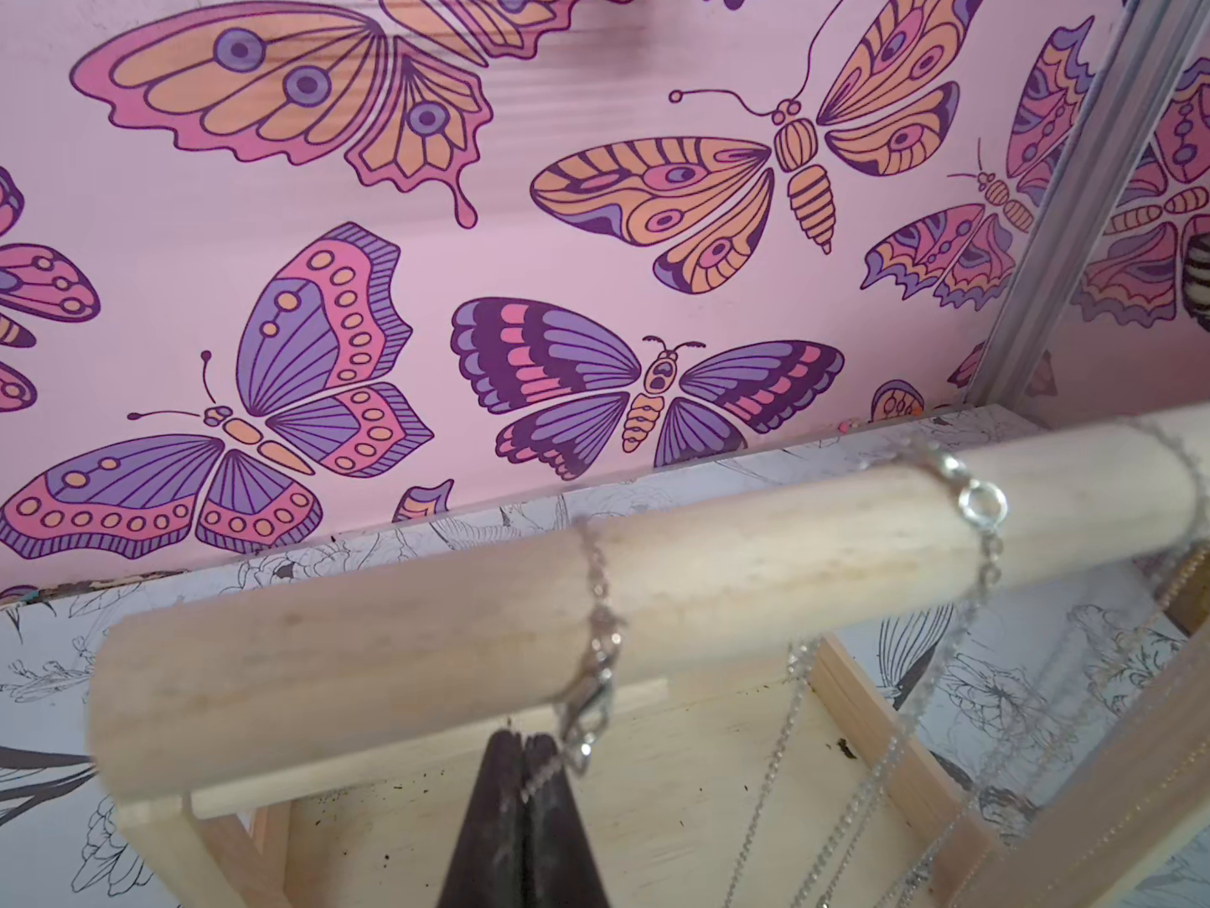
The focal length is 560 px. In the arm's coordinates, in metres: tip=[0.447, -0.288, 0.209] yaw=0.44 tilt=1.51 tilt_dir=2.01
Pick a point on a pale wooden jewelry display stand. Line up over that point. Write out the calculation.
Pale wooden jewelry display stand: pixel (263, 698)
Going straight down, the gripper lands at: (525, 764)
Gap right in the picture ≈ -0.024 m
Gap up in the picture ≈ -0.022 m (as if seen from straight overhead; perspective puts the point's pixel above the landing spot)
Picture right, in the arm's axes = (cos(yaw), sin(yaw)) = (cos(0.44), sin(0.44)) = (0.905, 0.426)
Picture up, in the arm's axes = (-sin(yaw), cos(yaw)) = (-0.426, 0.905)
Move = gap right · picture right + gap up · picture up = -0.024 · (0.905, 0.426) + (-0.022) · (-0.426, 0.905) = (-0.012, -0.030) m
Target = tip + move = (0.447, -0.288) + (-0.012, -0.030) = (0.435, -0.318) m
Distance to move = √((-0.012)² + (-0.030)²) = 0.032 m
Lined up before the move (within 0.02 m)? 0.032 ≥ 0.02, so no
